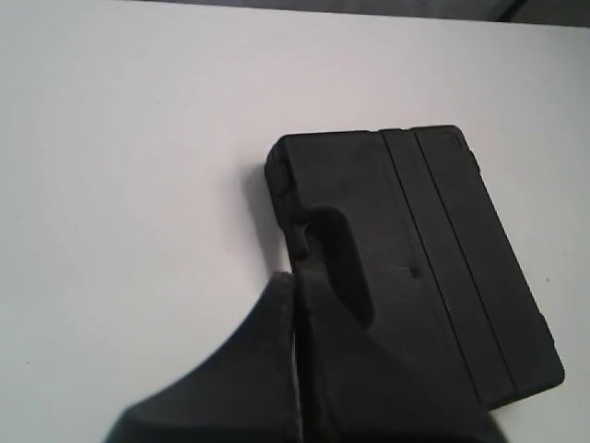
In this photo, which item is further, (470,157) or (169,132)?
(470,157)

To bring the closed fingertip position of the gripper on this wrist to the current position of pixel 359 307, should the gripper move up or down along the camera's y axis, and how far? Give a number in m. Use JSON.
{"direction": "down", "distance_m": 0.057}

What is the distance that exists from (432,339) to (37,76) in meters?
0.433

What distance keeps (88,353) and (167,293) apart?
0.072m

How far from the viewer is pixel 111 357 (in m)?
0.357

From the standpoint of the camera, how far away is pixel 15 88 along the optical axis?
427 mm

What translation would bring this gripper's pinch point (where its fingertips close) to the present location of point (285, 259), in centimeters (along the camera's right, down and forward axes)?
(-0.9, 2.4, 31.4)

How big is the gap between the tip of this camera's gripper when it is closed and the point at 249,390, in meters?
0.057

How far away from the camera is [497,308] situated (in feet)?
1.351

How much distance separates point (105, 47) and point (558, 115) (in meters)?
0.593

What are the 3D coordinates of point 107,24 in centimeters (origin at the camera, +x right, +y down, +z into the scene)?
(-19.8, -18.8, 48.8)

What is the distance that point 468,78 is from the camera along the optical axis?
0.622 m

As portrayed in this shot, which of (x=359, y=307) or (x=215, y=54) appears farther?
(x=215, y=54)

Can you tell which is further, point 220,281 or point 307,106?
point 307,106

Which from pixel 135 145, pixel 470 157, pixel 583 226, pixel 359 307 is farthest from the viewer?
pixel 583 226

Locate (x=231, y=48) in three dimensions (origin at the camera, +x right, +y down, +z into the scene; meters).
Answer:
(-0.071, -0.175, 0.524)

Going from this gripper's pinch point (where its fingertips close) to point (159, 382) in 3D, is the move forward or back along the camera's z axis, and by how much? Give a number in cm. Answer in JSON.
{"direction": "forward", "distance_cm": 24.0}

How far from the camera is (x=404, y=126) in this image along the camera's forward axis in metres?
0.550

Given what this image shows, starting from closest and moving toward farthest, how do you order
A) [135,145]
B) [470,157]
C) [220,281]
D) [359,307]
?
[359,307]
[220,281]
[135,145]
[470,157]

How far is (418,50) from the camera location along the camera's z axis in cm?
61.8

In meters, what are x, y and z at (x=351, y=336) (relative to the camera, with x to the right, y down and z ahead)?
(0.011, 0.025, 0.084)

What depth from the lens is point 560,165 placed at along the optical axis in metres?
0.603

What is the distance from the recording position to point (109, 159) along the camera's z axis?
42.4 centimetres

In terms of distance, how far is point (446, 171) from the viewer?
46.5cm

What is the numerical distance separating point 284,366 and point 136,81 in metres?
0.452

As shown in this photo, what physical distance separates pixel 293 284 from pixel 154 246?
321mm

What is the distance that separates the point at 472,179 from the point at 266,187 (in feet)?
0.698
